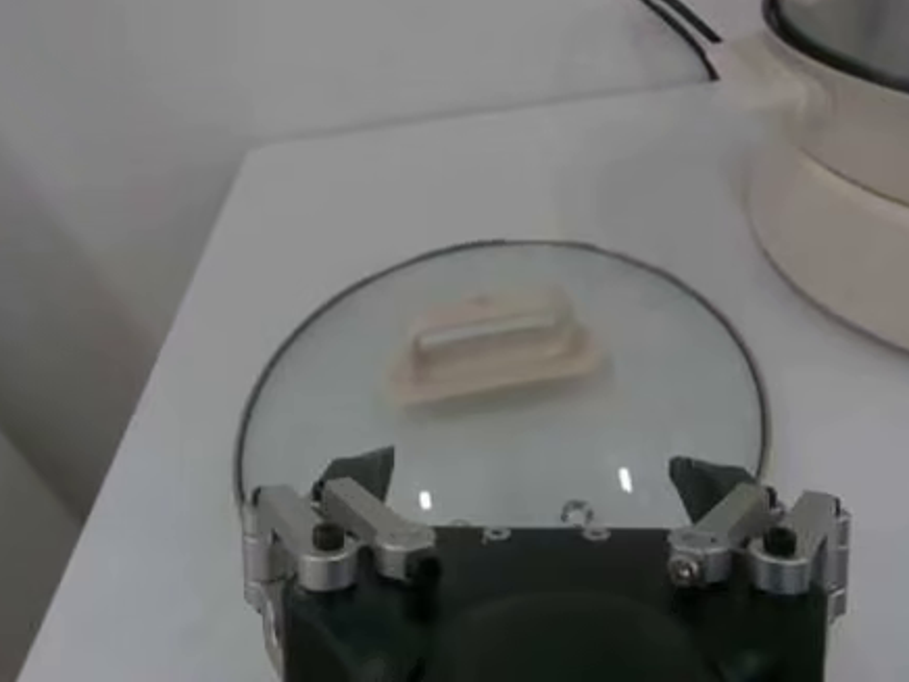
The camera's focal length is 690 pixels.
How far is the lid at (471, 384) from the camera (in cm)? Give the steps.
Physical size: about 27.6 cm
Endpoints: (257, 384), (759, 384)
Size in pixels = 759 - 257 = 502 px
Distance from the camera = focal length * physical size / size in pixels = 690 * 27.6 / 502 = 37.9 cm
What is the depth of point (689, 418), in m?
0.34
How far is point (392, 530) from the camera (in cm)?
15.6
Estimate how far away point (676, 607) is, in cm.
13.9
